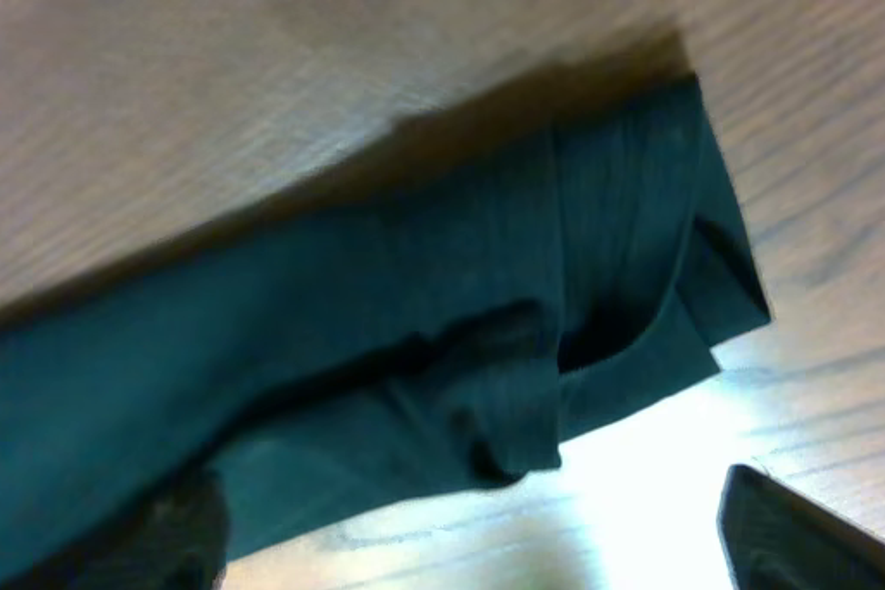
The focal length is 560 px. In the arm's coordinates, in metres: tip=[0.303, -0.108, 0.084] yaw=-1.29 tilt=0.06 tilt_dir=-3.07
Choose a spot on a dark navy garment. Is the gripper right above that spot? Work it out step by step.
Dark navy garment: pixel (364, 359)
Where the gripper would land: (474, 284)
Error right in the picture: about -0.037 m
Error up in the picture: about -0.031 m
Picture right, in the arm's axes = (cos(yaw), sin(yaw)) = (cos(-1.29), sin(-1.29)) = (0.277, -0.961)
Picture up, in the arm's axes = (-sin(yaw), cos(yaw)) = (0.961, 0.277)
Move = error right * picture right + error up * picture up = -0.037 * (0.277, -0.961) + (-0.031) * (0.961, 0.277) = (-0.040, 0.027) m
New position = tip + move = (0.303, -0.108) + (-0.040, 0.027) = (0.263, -0.081) m
Length of the move = sqrt((-0.040)^2 + 0.027^2) = 0.048 m
Lined up (within 0.02 m)? 0.048 >= 0.02, so no
